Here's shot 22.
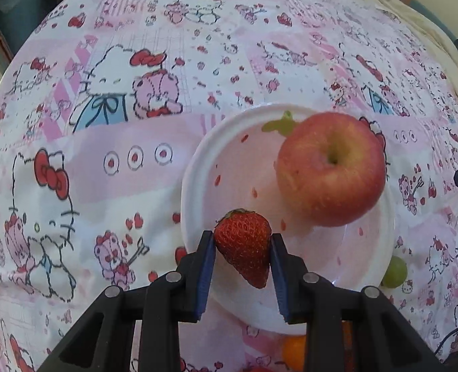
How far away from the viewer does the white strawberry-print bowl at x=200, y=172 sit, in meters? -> about 0.148 metres
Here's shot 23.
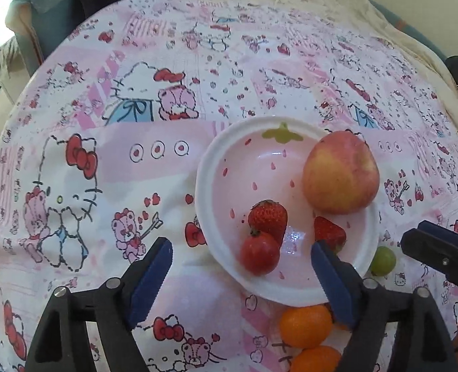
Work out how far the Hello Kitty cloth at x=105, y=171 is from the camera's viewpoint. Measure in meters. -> about 0.171 metres
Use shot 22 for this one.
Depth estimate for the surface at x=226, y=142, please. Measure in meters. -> about 0.163 metres
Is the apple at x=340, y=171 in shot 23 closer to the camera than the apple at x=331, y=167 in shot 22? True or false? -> false
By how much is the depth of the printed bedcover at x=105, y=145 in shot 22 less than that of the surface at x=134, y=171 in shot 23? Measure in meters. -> 0.037 metres
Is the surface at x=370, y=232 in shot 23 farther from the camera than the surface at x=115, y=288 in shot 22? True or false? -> true
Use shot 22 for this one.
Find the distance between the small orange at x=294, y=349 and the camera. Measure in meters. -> about 0.111 metres
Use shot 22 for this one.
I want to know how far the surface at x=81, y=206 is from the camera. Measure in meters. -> about 0.137 metres
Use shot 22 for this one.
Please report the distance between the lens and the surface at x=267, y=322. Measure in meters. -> about 0.118 metres
